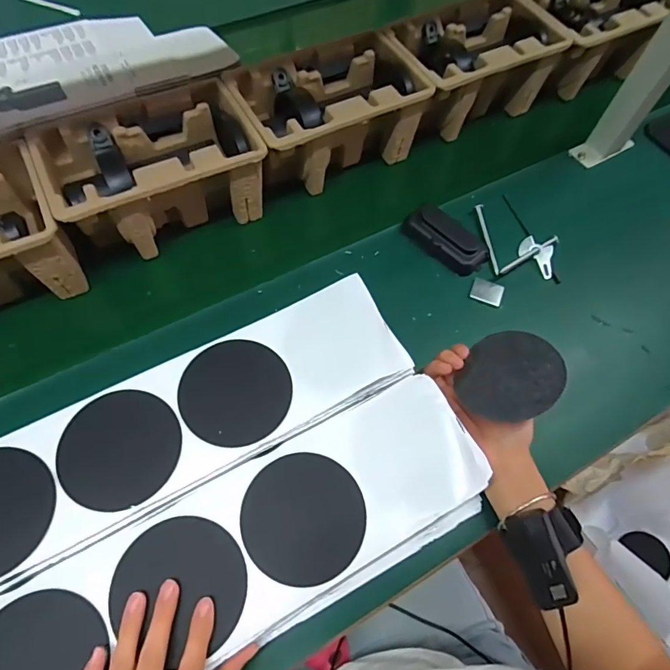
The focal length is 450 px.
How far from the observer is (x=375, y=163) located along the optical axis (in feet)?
2.14

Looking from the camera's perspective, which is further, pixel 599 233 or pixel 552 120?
pixel 552 120

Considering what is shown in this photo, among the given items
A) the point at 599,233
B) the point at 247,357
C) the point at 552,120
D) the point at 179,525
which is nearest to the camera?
the point at 179,525

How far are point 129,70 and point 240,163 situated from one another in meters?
0.21

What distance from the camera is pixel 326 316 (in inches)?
16.02

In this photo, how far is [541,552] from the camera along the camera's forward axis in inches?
13.42

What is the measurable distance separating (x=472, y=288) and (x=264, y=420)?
1.017 ft

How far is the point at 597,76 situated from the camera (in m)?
0.73

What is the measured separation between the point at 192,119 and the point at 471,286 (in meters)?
0.38

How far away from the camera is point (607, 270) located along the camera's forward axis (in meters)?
0.56

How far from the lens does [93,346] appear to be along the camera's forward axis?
544mm

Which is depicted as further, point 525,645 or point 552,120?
point 552,120

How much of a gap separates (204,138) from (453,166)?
412 millimetres

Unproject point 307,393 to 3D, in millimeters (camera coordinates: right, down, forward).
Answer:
(-24, 51, 383)

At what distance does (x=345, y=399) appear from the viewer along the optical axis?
0.38 meters

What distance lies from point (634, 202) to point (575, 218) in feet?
0.25

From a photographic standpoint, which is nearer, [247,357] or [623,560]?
[247,357]

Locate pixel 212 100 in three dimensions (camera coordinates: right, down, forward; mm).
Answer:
(-149, -287, 551)

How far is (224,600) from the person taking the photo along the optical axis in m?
0.31

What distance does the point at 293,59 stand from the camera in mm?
581

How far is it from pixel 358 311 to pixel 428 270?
17.1 centimetres

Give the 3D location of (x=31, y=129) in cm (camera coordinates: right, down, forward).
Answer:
(-32.7, -22.1, 48.1)

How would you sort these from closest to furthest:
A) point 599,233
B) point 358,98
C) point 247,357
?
1. point 247,357
2. point 358,98
3. point 599,233
